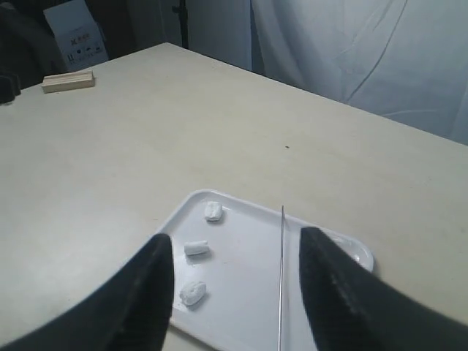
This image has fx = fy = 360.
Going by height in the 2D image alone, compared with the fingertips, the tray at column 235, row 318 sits lower.
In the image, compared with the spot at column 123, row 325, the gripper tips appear higher.
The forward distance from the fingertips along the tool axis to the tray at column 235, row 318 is 199 mm.
